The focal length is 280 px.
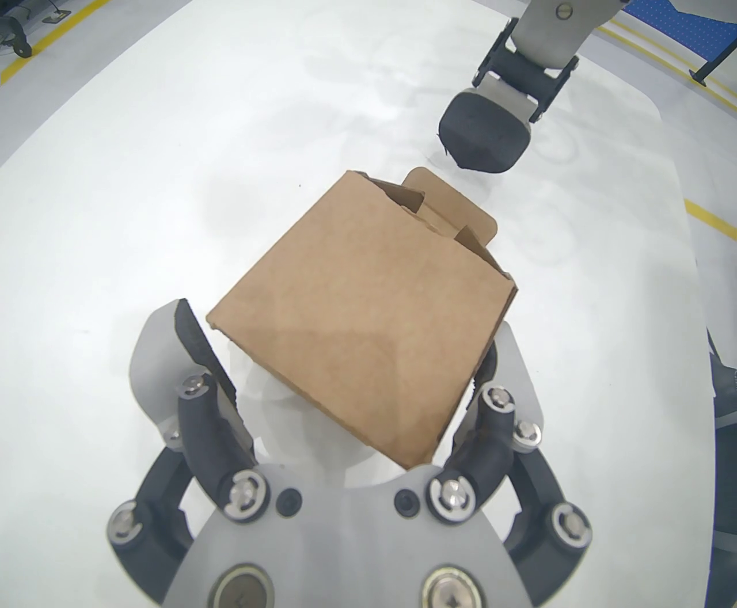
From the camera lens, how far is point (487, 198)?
8.89 inches

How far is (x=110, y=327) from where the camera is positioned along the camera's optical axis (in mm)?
152

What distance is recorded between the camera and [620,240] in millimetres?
237

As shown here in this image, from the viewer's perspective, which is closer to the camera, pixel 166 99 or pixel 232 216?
pixel 232 216

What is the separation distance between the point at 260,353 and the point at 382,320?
0.135 feet

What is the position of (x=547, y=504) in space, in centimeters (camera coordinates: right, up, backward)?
(5.0, -5.0, -6.7)

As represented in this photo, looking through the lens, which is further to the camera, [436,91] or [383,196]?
[436,91]

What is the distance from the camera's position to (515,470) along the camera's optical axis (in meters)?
0.08

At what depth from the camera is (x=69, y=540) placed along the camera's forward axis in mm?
115

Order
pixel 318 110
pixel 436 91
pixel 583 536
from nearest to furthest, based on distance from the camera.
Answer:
pixel 583 536 → pixel 318 110 → pixel 436 91

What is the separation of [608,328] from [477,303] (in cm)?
18.4

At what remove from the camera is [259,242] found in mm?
183

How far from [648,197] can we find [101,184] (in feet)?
1.62

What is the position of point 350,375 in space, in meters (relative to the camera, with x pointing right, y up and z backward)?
(0.000, -0.021, -0.088)

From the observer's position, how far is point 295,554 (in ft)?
0.16

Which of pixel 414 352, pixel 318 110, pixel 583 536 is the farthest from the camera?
pixel 318 110

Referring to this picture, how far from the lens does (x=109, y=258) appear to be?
16.4cm

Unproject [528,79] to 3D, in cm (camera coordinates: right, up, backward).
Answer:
(10.8, 14.1, -15.8)

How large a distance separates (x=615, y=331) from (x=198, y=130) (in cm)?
36.0

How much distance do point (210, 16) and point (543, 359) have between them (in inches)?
17.17

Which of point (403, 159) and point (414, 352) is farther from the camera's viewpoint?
point (403, 159)

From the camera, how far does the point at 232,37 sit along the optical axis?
0.810 ft
